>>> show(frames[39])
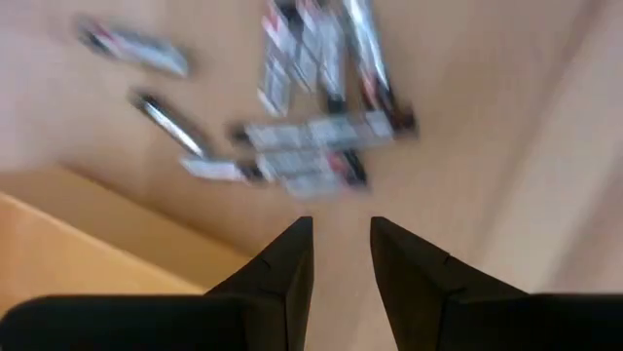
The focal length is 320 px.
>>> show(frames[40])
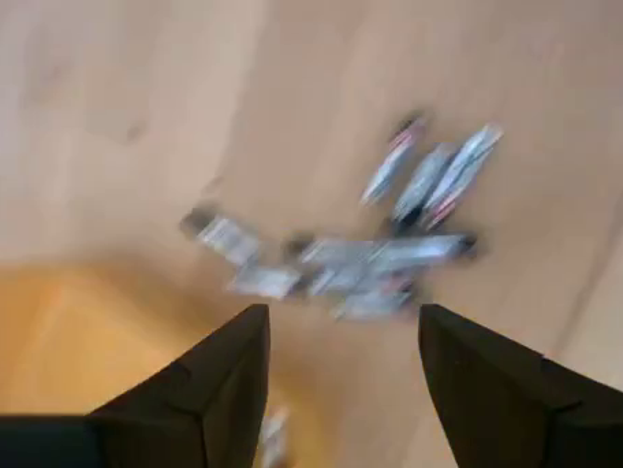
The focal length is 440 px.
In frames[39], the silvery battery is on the left.
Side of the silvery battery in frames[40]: left.
